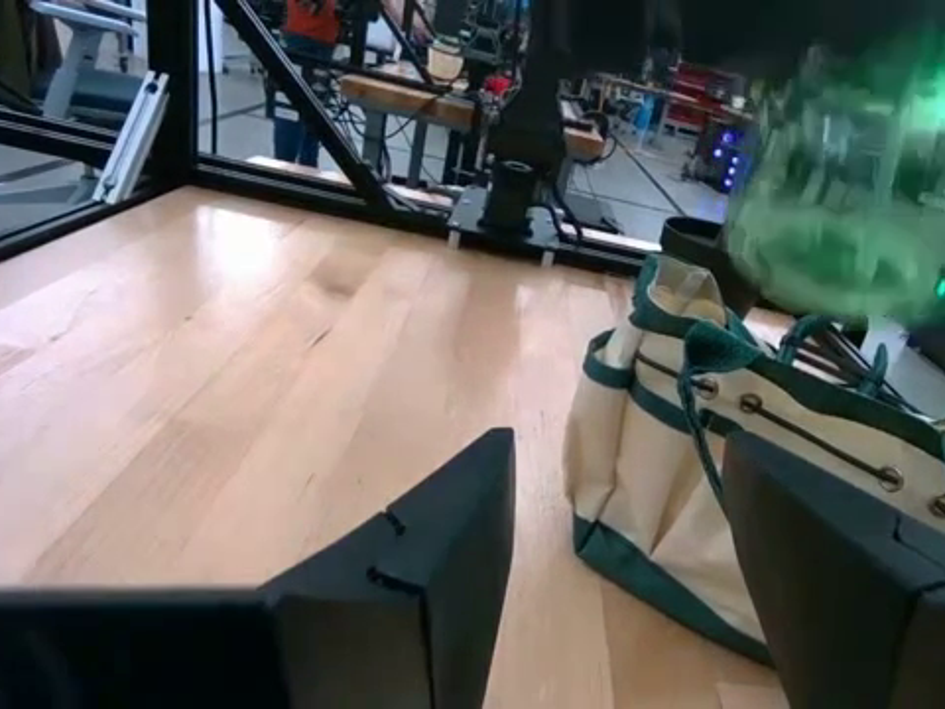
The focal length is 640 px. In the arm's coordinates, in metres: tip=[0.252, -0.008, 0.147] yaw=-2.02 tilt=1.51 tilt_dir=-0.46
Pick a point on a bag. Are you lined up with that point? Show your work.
Bag: at (682, 385)
Where the gripper would land if it went straight down: below the image
Offset right in the image ≈ 0.048 m
Offset up in the image ≈ 0.141 m
Image right, in the arm's axes = (cos(yaw), sin(yaw)) = (cos(-2.02), sin(-2.02)) = (-0.434, -0.901)
Image up, in the arm's axes = (-sin(yaw), cos(yaw)) = (0.901, -0.434)
Move = offset right · image right + offset up · image up = 0.048 · (-0.434, -0.901) + 0.141 · (0.901, -0.434) = (0.106, -0.104) m
Target = tip + move = (0.252, -0.008) + (0.106, -0.104) = (0.358, -0.112) m
Length of the move = √(0.106² + (-0.104)²) = 0.148 m
Lined up (within 0.02 m)? 0.148 ≥ 0.02, so no
